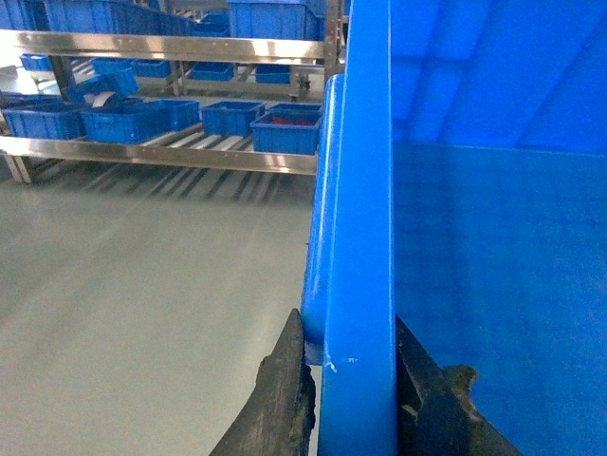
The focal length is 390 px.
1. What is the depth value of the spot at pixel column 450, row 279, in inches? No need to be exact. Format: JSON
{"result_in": 10}
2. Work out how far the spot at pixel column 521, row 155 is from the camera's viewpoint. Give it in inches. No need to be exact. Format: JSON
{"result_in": 12}
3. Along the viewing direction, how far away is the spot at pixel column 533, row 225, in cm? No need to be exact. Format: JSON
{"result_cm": 28}
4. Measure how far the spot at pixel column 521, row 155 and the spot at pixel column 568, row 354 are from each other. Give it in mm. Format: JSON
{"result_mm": 150}
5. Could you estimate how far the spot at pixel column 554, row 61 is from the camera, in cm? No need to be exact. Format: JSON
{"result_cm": 23}
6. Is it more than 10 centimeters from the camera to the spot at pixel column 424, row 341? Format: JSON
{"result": true}
